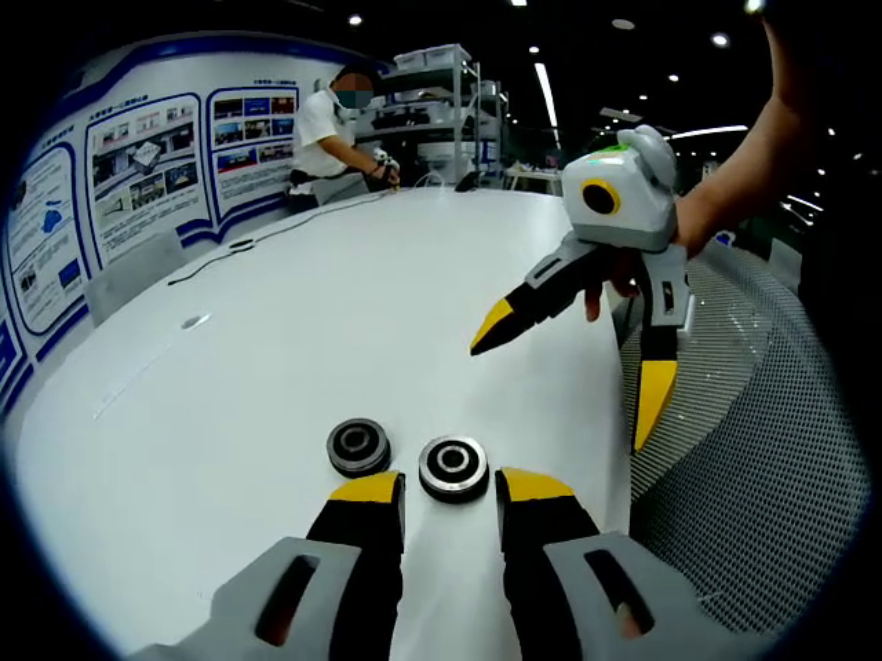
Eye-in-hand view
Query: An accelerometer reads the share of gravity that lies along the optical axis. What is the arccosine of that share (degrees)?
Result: 56 degrees
